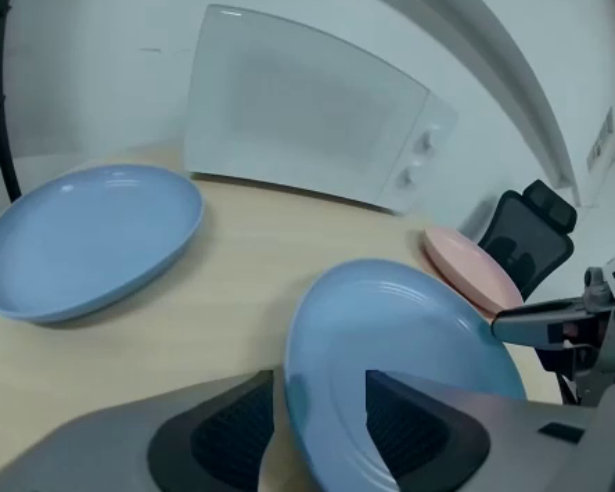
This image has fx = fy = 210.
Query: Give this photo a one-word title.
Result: Tableware
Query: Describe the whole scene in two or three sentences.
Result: A gripper with black ribbed pads reaches toward a blue plate on a light wooden table. Another blue plate is on the left, a pink plate is on the right, and a white appliance with two knobs, which looks like a microwave, stands behind them. A black chair and part of another robotic arm or gripper are visible on the right.
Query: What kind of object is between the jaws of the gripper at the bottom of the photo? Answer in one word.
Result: Plate
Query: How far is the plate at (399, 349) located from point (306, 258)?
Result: Roughly 14 cm.
